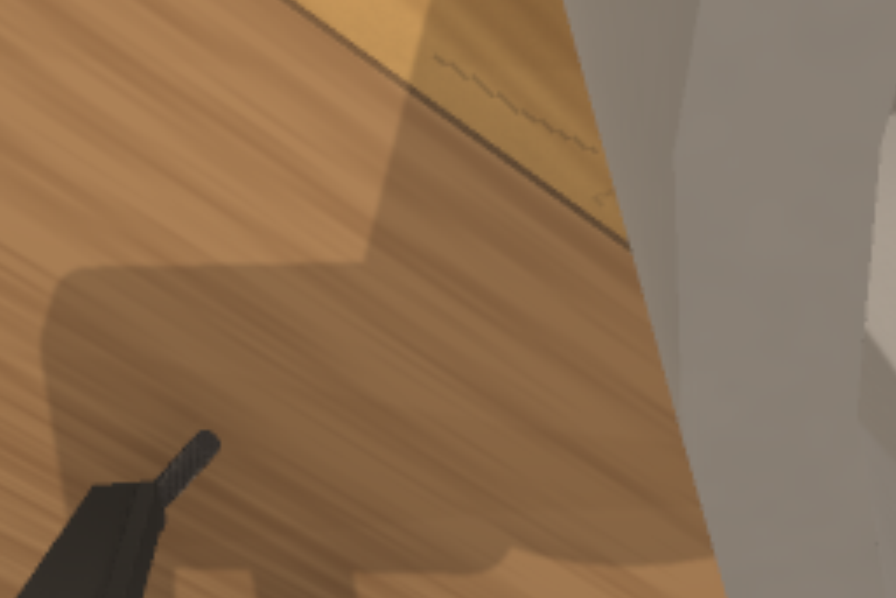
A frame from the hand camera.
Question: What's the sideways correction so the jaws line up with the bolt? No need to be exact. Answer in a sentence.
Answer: It comes to 4 cm left.

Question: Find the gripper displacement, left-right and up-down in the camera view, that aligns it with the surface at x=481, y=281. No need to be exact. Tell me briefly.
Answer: Roughly 0 cm left and 3 cm up.

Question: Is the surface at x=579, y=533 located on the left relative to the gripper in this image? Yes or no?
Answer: No.

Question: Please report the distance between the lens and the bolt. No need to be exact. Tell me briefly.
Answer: Looks like 12 cm.

